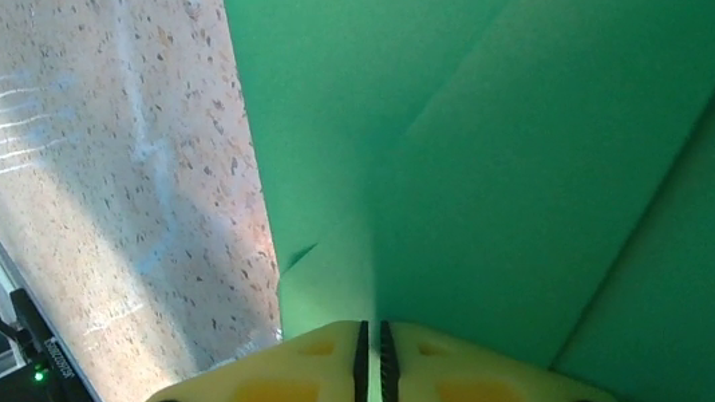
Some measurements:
<question>Gripper needs to go left or right to reach the green sheet seen at (516,186)?
(A) left
(B) right</question>
<answer>B</answer>
<question>how much up/down does the arm need to go, in the gripper frame, to face the green sheet seen at (516,186) straight on
(A) up by 4.0 cm
(B) down by 4.0 cm</question>
<answer>A</answer>
